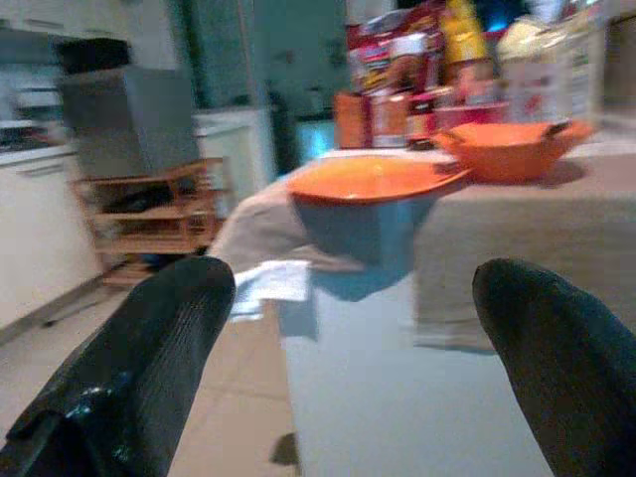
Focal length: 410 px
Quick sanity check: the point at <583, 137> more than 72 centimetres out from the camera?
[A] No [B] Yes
A
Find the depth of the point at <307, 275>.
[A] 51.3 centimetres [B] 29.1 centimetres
A
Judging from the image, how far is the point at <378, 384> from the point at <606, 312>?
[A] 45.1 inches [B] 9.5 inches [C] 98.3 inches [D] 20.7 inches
D
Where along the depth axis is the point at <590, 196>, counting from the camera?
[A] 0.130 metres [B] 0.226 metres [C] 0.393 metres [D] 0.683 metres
C
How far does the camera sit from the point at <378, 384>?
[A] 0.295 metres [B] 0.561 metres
B
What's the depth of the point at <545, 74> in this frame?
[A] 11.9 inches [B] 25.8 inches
B
